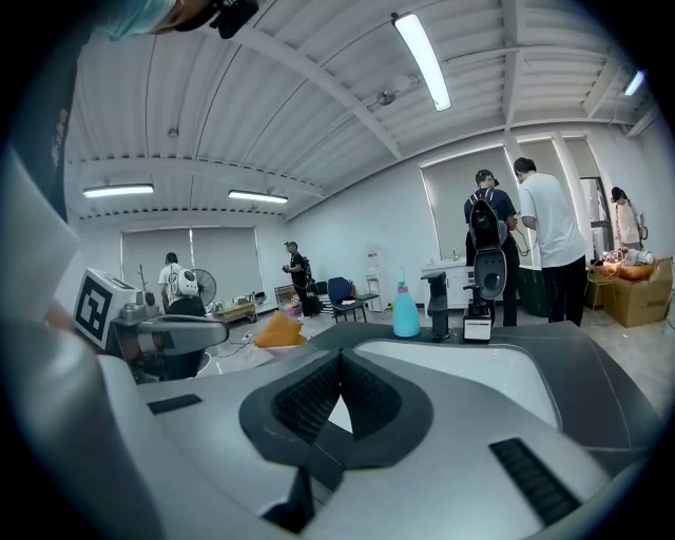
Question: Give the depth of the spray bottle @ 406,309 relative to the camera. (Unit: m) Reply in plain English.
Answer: Around 0.45 m.

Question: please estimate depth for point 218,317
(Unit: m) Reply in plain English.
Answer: Depth: 3.22 m.

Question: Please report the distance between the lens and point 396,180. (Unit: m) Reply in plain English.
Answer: Depth: 2.75 m.

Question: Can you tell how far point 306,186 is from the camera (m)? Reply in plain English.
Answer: 3.19 m or so.

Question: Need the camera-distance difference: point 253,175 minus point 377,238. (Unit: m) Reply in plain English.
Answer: I'd say -0.78 m.

